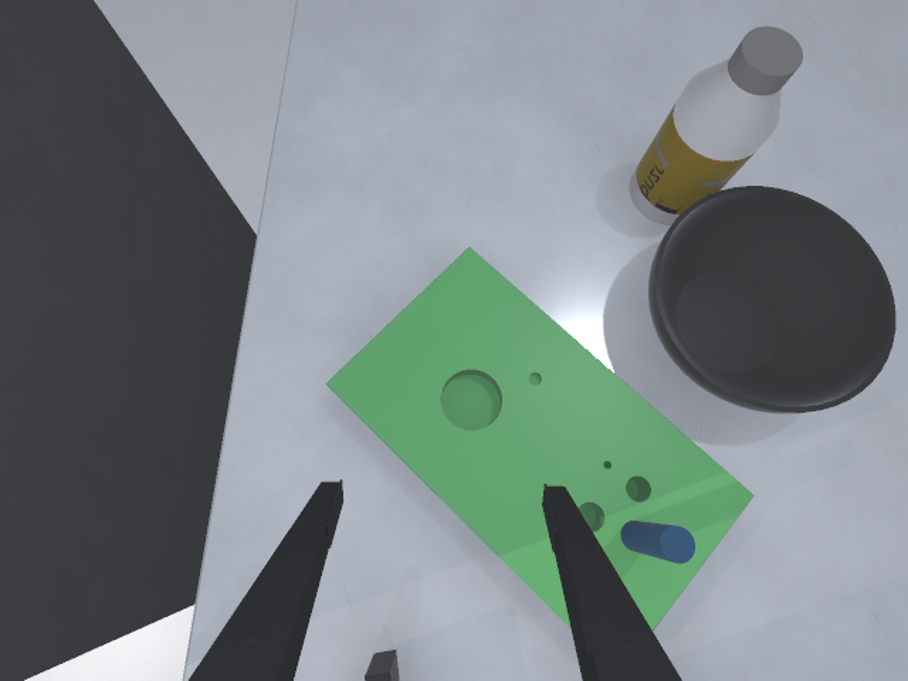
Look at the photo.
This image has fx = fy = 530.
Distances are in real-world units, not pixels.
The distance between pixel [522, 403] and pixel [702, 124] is 181 millimetres.
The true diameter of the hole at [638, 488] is 14 millimetres.
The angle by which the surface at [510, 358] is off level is 0 deg.
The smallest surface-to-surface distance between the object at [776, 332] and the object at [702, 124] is 6 millimetres.
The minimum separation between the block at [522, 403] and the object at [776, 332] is 26 millimetres.
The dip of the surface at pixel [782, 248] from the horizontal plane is 51 deg.
